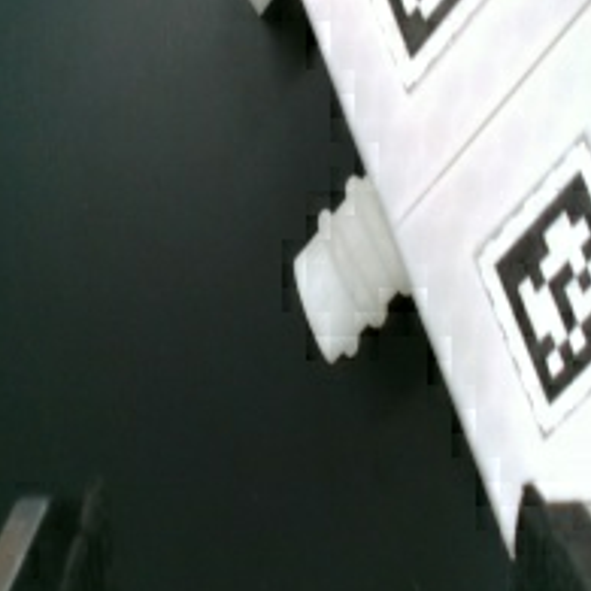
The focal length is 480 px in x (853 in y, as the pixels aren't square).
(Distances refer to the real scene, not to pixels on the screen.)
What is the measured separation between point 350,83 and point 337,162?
0.192ft

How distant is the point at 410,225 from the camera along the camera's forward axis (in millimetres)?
107

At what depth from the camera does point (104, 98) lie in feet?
0.607

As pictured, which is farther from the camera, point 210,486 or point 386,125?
point 210,486

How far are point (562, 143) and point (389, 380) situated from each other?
7.7 cm

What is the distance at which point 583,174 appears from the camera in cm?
10.0

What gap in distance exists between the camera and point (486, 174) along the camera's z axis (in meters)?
0.104

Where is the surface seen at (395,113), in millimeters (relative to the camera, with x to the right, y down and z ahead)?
(22, -23, 107)

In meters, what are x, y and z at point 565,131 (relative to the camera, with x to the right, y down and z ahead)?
(0.056, -0.019, 0.100)

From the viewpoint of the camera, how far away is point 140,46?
0.181 metres

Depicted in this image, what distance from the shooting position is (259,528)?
0.178 meters

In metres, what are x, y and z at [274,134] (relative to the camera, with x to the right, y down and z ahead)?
(-0.008, -0.033, 0.172)

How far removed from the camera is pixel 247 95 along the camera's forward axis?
0.173 m

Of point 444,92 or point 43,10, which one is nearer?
point 444,92

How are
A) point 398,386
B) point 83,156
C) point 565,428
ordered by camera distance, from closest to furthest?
point 565,428, point 398,386, point 83,156

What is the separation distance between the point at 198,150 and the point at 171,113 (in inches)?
0.53

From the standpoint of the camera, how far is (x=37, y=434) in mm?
196

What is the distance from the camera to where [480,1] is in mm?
103

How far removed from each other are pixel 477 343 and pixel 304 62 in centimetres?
9.0

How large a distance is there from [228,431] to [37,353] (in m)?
0.083

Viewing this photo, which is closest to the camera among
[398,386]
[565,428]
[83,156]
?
[565,428]

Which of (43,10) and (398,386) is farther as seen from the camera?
(43,10)

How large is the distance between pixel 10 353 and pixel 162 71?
0.306ft
